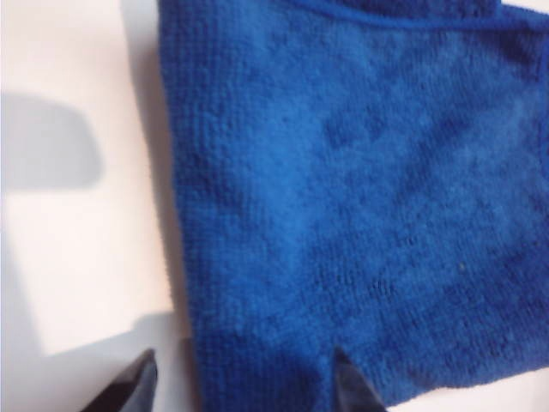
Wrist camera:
> Do we move right or left to line up with the blue rag?
Right.
> Can you tell how far the blue rag is from the camera? A rough figure will do. Say it as you would aloud.
Thirteen centimetres.
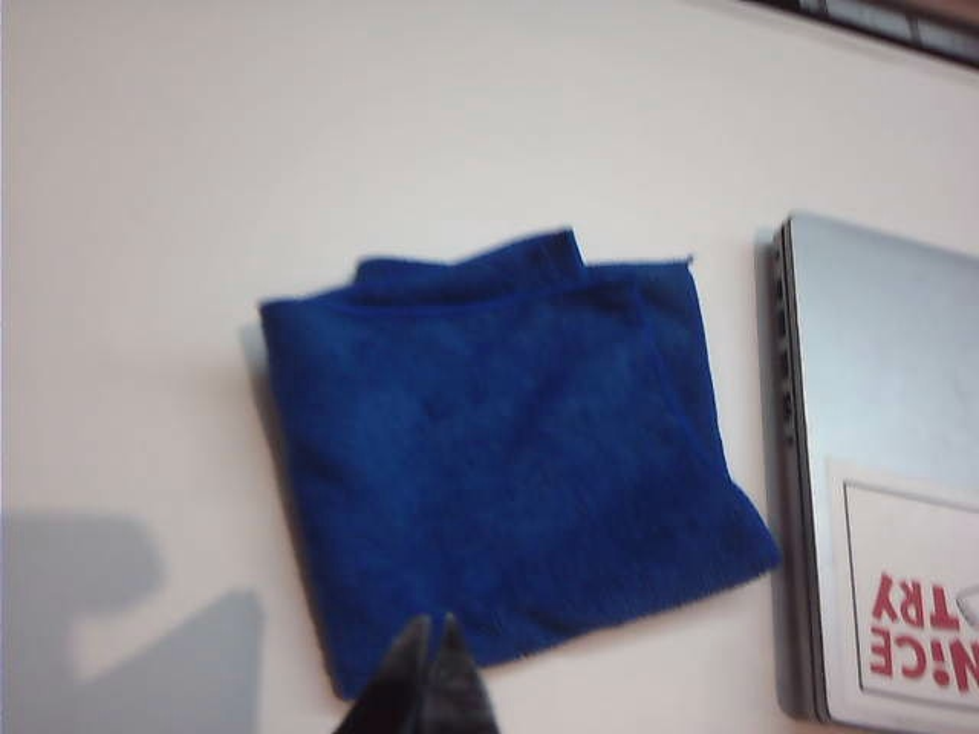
> Do we move right or left to line up with the laptop?
Right.
> Can you tell how far the laptop is from the camera? A rough figure will do. Say it as you would aloud.
Thirty-two centimetres.
